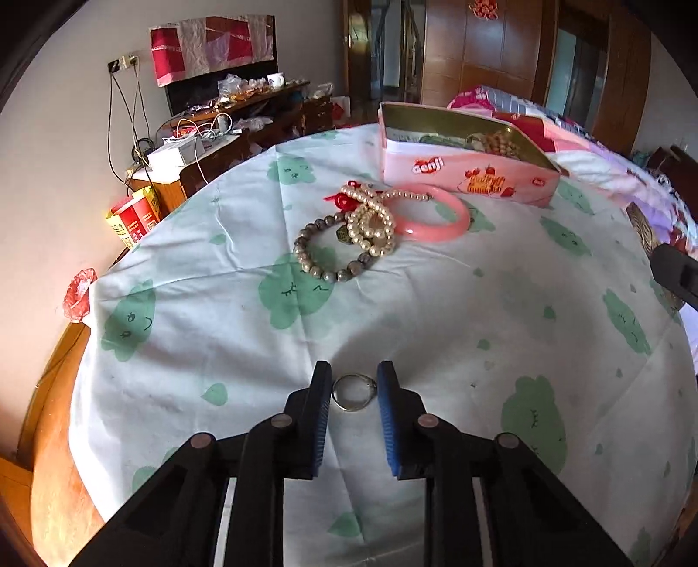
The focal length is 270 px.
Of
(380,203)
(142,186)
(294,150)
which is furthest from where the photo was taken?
(142,186)

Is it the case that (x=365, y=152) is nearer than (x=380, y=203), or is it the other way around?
(x=380, y=203)

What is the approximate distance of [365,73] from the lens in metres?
2.572

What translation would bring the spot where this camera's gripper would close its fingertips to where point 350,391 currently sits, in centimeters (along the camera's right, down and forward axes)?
(0.0, 0.7, -0.9)

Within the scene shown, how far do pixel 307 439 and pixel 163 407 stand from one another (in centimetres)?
8.7

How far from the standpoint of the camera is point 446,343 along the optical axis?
137mm

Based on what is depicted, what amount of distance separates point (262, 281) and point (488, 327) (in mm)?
140

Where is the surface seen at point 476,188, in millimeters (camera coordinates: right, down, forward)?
(124, -112, 230)

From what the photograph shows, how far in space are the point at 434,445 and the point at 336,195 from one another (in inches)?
7.52

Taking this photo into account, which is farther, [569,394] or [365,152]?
[365,152]

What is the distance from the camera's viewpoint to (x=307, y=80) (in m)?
1.271

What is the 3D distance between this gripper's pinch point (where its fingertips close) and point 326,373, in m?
0.026

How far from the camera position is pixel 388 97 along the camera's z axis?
10.305 feet

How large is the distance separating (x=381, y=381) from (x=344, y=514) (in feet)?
0.195

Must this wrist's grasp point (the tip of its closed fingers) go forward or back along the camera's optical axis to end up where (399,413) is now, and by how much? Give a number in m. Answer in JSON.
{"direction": "back", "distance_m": 0.046}

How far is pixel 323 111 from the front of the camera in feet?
5.153

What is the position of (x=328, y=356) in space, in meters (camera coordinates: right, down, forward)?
(-0.012, 0.028, 0.132)

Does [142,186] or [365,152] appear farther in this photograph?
[142,186]

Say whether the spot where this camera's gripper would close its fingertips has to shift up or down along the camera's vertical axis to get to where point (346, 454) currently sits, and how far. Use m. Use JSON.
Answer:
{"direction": "down", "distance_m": 0.030}

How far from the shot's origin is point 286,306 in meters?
0.150

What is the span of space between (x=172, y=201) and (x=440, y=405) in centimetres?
124.5

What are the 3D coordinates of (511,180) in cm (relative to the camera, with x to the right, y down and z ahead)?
(16.1, -12.1, 21.5)

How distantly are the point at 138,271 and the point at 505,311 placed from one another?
0.868 ft

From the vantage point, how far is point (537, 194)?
221 mm

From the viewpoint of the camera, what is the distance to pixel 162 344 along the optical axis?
12.5 centimetres

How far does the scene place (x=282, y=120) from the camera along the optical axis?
4.102 feet

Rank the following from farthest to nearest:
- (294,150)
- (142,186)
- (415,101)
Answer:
(415,101) > (142,186) > (294,150)
